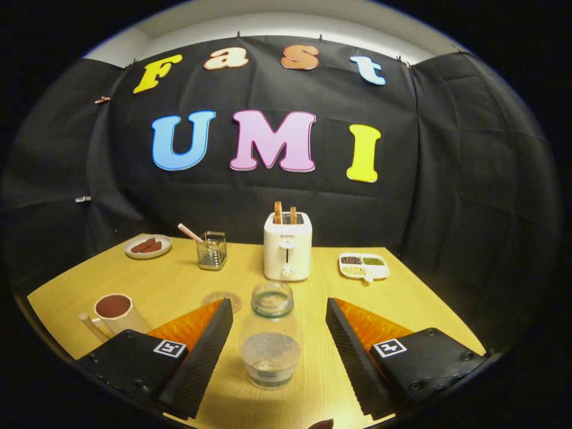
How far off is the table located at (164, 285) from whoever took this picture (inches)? 16.0 inches.
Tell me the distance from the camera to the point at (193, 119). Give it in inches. 27.5 inches.
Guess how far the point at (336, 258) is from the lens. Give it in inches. 23.6 inches.
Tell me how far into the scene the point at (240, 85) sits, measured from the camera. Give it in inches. 26.6 inches.
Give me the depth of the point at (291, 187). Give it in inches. 30.5 inches.
